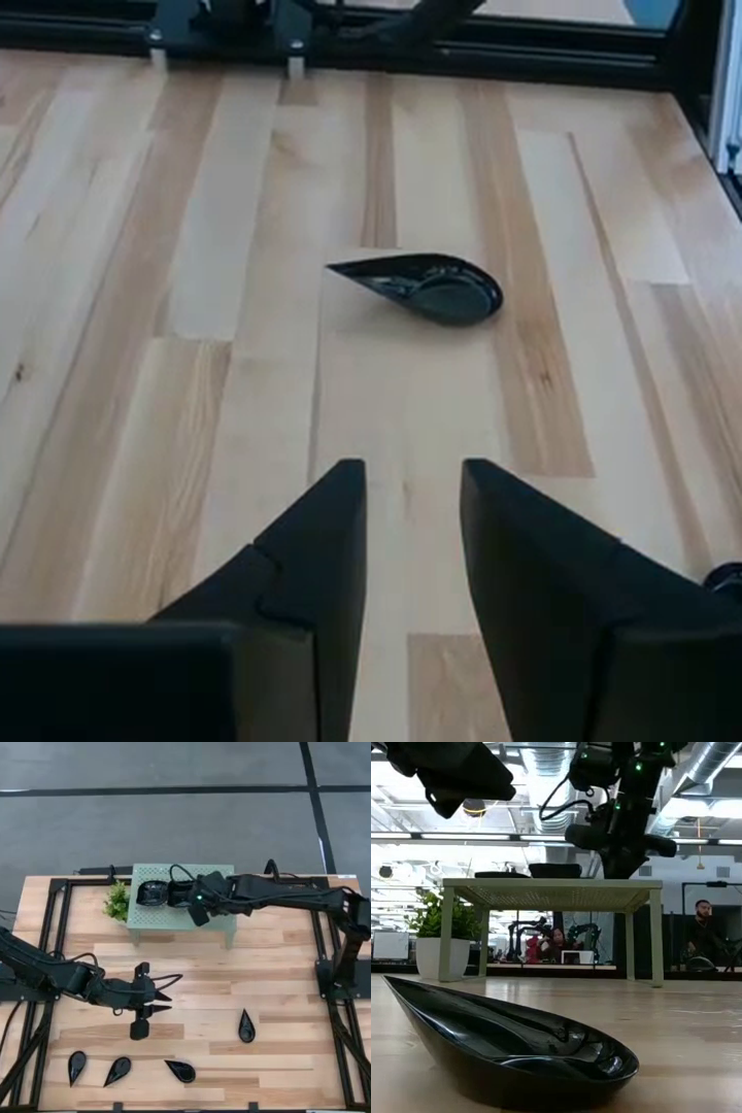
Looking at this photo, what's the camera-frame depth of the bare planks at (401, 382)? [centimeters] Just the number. 34.0
